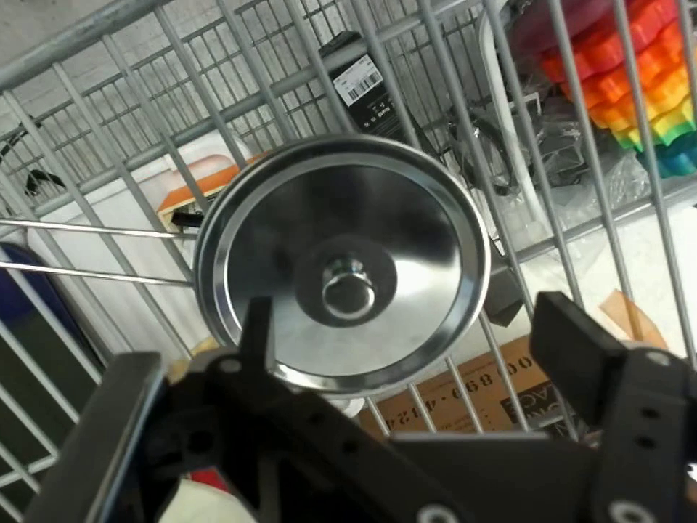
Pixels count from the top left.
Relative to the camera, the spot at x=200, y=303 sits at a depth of 17.8 centimetres.
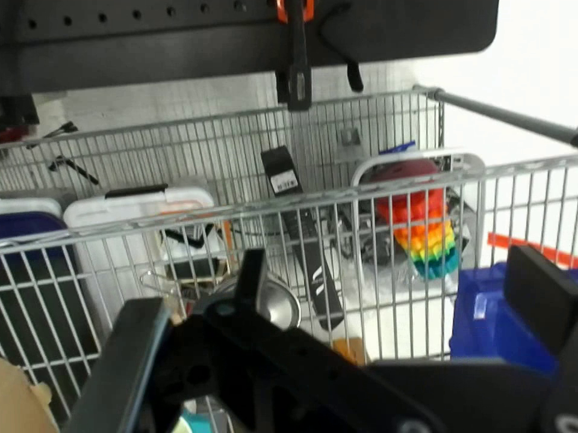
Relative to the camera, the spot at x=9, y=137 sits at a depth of 105.7 centimetres.
